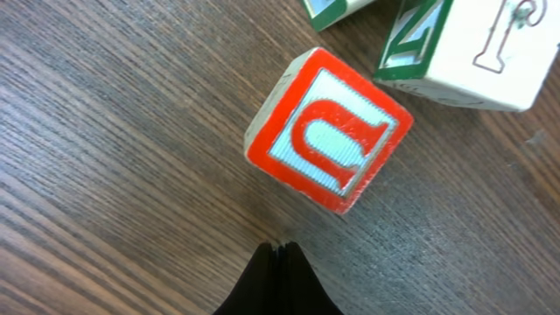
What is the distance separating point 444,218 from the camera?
4.33 inches

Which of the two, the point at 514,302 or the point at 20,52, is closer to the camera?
the point at 20,52

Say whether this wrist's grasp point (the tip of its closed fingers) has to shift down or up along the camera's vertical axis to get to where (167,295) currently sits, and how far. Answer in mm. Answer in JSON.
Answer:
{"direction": "down", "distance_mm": 17}

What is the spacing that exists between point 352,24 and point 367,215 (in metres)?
0.067

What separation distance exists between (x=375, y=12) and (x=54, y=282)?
14.2 cm

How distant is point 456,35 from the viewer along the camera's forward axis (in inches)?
2.49

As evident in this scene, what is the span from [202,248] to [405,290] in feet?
0.276

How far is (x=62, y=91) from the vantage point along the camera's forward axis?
8.5 centimetres

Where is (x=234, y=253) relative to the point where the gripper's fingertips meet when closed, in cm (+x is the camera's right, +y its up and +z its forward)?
(-1.6, -0.1, 0.8)

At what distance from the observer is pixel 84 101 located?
86mm

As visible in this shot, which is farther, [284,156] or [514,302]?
[514,302]

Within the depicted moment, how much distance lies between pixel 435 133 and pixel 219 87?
0.077 metres

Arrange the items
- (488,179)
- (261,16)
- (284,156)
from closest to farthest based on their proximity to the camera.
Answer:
(284,156) → (261,16) → (488,179)

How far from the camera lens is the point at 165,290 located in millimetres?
104

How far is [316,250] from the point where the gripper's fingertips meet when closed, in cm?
1.9

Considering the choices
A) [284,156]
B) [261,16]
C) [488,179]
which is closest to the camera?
[284,156]

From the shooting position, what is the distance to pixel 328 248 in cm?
10.7

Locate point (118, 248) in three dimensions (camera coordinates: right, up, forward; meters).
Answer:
(-0.057, -0.032, 0.098)

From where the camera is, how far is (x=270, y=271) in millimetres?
80

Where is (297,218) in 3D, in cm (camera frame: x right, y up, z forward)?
(0.6, -2.2, 10.3)

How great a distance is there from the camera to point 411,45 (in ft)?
0.242

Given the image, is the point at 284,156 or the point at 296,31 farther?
the point at 296,31

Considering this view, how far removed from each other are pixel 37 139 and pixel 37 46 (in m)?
0.028

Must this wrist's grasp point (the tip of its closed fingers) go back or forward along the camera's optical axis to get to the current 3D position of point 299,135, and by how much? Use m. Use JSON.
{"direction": "back", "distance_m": 0.031}

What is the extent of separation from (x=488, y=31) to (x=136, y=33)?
0.303ft

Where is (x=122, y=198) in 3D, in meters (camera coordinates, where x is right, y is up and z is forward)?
(-0.053, -0.013, 0.094)

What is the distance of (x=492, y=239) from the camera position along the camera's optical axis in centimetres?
11.5
